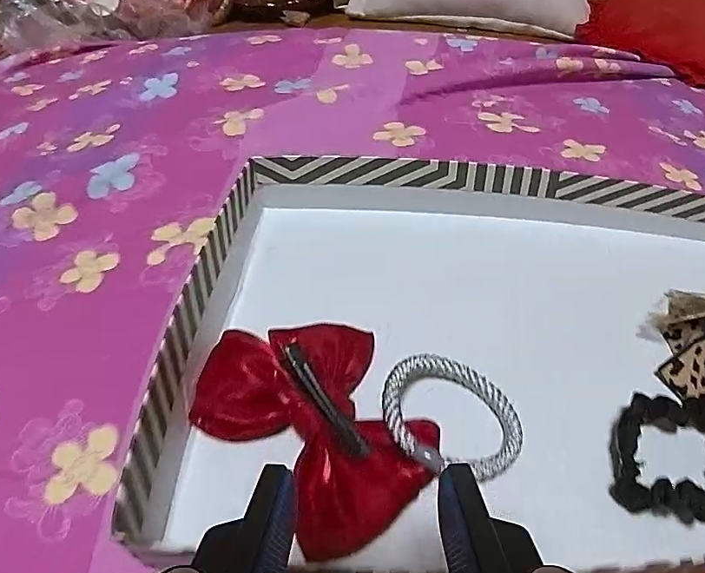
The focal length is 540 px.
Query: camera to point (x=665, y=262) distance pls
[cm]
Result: 28.7 centimetres
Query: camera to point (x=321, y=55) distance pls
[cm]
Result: 54.5 centimetres
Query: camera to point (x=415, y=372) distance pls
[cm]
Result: 23.0 centimetres
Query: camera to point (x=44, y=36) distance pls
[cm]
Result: 65.9 centimetres
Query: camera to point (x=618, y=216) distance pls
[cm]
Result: 30.2 centimetres
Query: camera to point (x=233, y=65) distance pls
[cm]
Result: 54.0 centimetres
